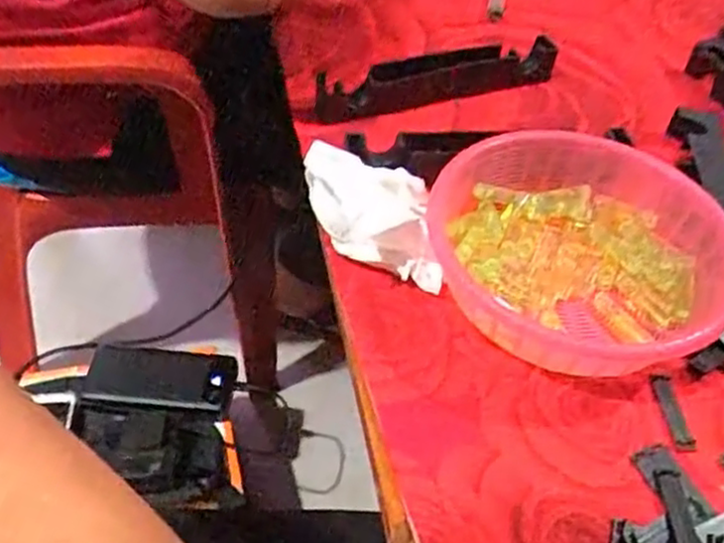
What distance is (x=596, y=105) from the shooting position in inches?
22.95

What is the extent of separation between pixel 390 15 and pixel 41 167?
1.154ft

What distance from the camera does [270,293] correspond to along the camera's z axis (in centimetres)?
92.6

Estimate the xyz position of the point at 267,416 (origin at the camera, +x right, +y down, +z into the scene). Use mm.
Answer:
(-117, 178, 874)

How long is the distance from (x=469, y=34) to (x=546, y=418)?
1.375ft

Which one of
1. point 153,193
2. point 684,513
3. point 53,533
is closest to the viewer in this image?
point 53,533

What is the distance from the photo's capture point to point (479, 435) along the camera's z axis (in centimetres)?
35.7

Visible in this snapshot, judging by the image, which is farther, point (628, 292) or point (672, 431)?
point (628, 292)

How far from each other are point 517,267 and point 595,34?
1.195 feet

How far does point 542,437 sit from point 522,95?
1.001ft

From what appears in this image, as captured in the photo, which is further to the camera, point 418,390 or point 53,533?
point 418,390

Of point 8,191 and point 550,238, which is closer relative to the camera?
point 550,238

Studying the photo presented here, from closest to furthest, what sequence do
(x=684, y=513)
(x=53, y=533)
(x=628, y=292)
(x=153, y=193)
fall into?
(x=53, y=533) < (x=684, y=513) < (x=628, y=292) < (x=153, y=193)

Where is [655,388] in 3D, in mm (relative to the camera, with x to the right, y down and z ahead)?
(159, 63, 385)

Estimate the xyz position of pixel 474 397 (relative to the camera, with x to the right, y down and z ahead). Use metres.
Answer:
(0.058, 0.065, 0.369)

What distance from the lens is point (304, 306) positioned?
919 mm

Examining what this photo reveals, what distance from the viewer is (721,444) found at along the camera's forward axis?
0.36m

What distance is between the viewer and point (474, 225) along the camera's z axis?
43.1 cm

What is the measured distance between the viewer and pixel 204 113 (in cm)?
61.0

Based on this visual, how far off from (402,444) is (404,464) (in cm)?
1.3

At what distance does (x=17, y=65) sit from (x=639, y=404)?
536 millimetres

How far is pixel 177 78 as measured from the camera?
1.937ft

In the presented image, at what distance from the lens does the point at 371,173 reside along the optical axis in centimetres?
39.8
